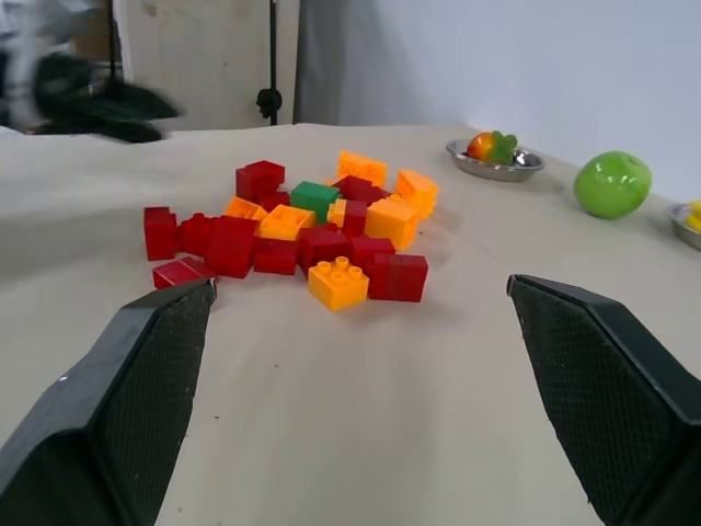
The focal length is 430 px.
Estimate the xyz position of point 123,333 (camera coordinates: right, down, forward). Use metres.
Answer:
(-0.036, 0.012, 0.069)

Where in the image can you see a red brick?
[397, 277]

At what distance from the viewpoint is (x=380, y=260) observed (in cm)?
31.0

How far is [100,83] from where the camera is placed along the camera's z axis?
324 mm

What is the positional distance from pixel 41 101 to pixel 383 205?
27.4 centimetres

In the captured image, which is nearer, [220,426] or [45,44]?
[220,426]

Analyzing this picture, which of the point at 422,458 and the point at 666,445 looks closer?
the point at 666,445

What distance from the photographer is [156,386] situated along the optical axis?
0.070 meters

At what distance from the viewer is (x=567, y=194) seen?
22.94 inches

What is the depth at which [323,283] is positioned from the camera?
0.302 m

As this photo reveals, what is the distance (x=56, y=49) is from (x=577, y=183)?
21.39 inches

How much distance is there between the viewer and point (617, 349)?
0.067 m

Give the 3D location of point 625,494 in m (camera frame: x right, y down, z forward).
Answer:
(0.043, 0.036, 0.065)

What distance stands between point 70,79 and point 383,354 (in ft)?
0.969

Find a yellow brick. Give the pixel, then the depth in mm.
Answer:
(336, 284), 297 mm

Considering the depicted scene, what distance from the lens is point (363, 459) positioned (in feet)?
0.656

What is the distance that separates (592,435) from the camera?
0.238 ft

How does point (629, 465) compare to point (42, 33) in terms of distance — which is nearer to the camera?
point (629, 465)

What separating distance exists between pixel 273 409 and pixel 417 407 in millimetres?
76

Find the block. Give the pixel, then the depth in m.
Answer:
[314, 199], 0.394 m
